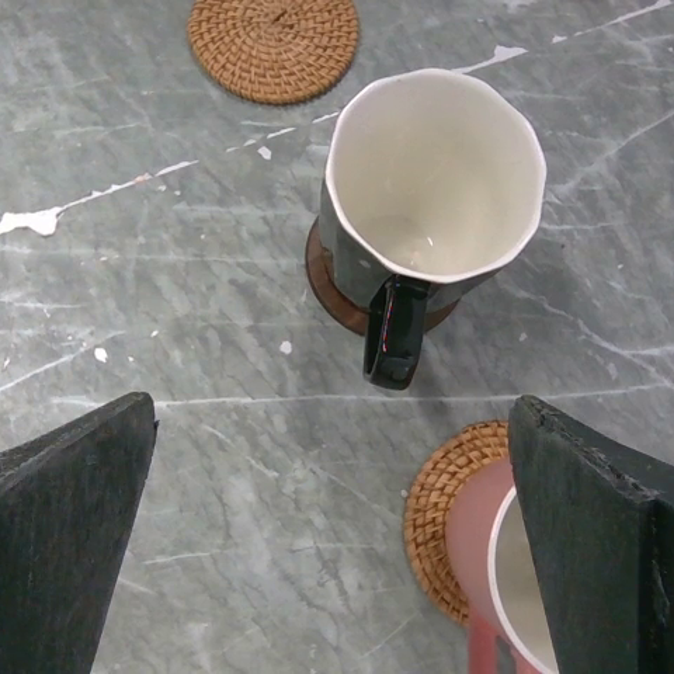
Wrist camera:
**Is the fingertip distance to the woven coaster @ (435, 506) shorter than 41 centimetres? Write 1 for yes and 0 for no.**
1

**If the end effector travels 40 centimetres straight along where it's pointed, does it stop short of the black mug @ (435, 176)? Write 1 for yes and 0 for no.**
0

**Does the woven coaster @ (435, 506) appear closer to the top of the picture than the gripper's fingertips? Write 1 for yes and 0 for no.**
0

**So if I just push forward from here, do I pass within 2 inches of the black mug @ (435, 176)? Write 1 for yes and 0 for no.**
0

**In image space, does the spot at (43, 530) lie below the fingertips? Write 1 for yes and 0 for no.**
1

